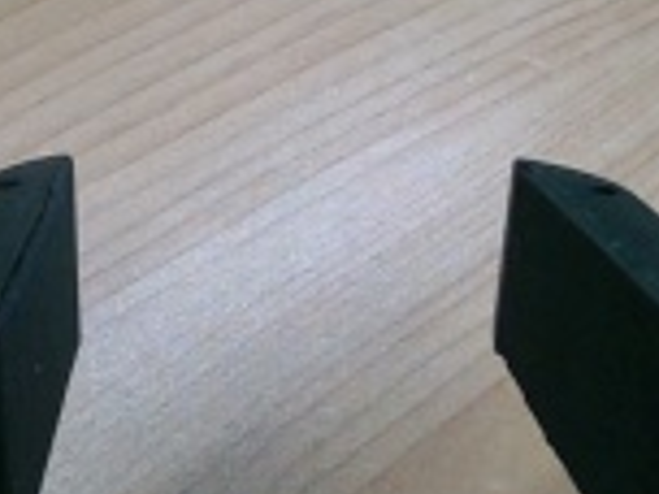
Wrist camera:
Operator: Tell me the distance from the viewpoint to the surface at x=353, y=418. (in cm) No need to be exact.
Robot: The depth is 14 cm.
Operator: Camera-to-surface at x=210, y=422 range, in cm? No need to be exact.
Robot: Depth: 13 cm.
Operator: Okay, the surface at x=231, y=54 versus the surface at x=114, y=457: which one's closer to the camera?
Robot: The surface at x=114, y=457 is closest.
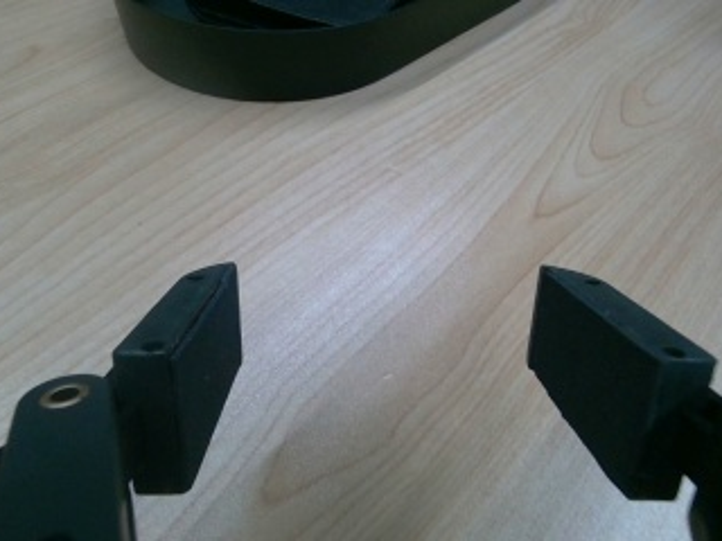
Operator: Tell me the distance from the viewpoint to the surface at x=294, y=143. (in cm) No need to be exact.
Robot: The depth is 19 cm.
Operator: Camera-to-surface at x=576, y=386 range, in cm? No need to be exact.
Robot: Depth: 9 cm.
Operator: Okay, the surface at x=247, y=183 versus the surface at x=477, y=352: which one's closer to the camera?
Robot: The surface at x=477, y=352 is closest.
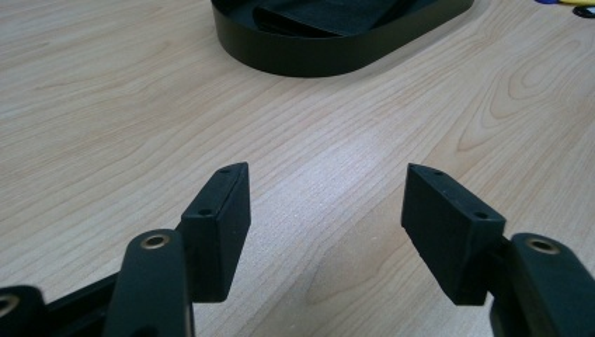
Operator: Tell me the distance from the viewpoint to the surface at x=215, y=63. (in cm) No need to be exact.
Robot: The depth is 23 cm.
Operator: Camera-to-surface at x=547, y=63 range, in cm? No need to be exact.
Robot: Depth: 25 cm.
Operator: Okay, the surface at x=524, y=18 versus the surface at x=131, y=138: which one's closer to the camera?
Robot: The surface at x=131, y=138 is closest.
